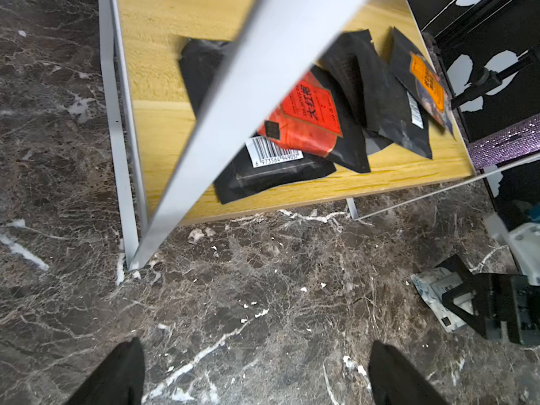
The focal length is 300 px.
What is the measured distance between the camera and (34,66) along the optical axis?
273mm

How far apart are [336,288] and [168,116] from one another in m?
0.293

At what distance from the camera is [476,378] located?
0.445m

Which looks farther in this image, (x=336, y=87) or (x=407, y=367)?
(x=336, y=87)

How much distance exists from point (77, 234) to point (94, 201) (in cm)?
3.0

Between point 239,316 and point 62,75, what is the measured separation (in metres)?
0.281

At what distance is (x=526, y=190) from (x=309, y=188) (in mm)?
704

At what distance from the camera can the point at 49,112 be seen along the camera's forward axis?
0.269 m

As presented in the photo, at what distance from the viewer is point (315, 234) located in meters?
0.376

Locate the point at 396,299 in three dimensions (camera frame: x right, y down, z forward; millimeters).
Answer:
(172, 123, 412)

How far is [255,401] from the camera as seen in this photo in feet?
0.951

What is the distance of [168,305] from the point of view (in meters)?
0.275

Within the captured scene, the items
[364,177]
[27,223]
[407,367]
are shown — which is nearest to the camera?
[407,367]

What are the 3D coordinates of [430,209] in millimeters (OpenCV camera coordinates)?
(270, 10, 505)

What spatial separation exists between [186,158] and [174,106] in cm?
9.6

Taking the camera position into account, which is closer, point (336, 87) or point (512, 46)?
point (336, 87)

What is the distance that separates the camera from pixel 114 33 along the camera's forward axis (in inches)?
5.93

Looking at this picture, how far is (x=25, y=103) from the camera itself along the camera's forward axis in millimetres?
262

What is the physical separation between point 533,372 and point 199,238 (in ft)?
1.981

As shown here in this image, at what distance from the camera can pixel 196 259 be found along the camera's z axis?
11.74 inches

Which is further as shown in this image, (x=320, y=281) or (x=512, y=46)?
(x=512, y=46)

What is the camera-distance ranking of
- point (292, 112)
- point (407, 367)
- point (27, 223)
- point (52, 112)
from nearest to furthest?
point (407, 367), point (292, 112), point (27, 223), point (52, 112)

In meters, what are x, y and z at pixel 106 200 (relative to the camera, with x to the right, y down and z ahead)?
(-0.151, -0.002, 0.273)
